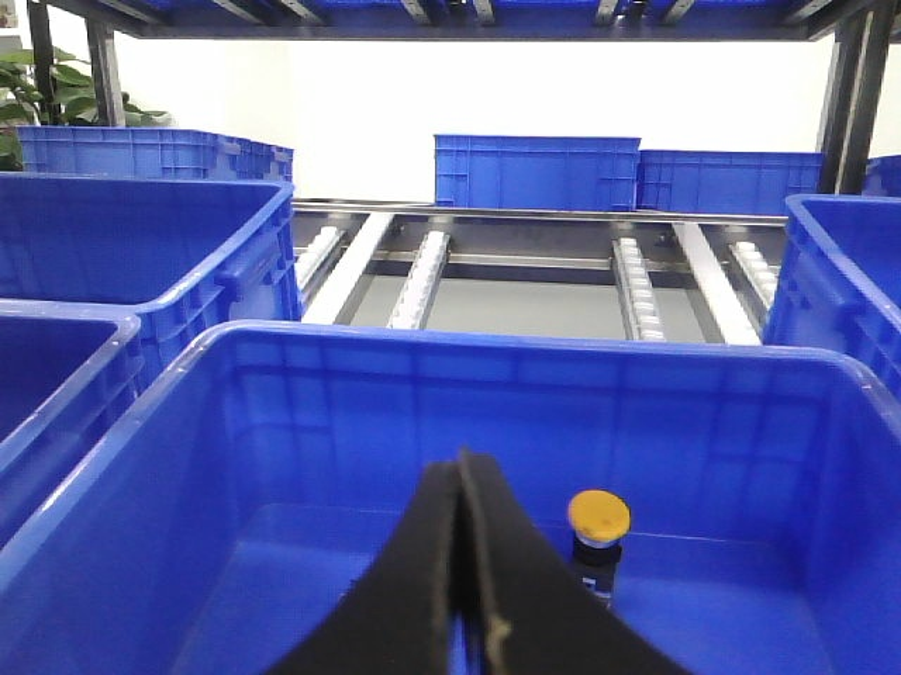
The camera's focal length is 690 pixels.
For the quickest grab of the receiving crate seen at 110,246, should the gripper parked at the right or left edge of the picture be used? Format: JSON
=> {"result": "left"}
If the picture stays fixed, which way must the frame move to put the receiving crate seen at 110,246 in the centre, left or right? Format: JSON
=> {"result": "left"}
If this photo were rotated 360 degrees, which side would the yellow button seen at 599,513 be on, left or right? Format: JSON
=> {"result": "right"}
